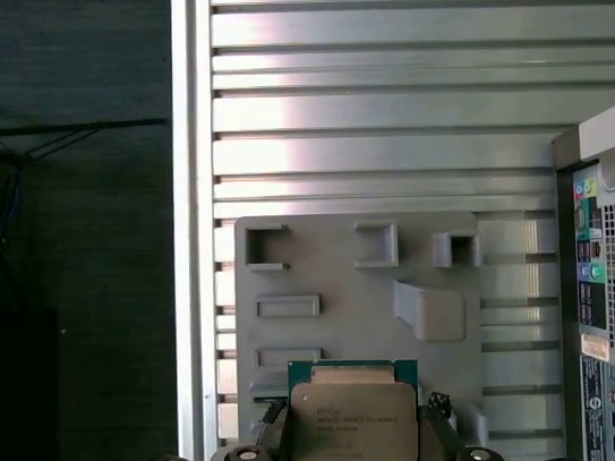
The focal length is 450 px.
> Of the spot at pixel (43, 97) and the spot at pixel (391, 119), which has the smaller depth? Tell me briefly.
Pretty sure it's the spot at pixel (391, 119).
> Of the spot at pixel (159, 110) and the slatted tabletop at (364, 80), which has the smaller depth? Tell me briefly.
Pretty sure it's the slatted tabletop at (364, 80).
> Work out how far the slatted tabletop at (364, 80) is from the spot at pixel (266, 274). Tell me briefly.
It comes to 197 millimeters.
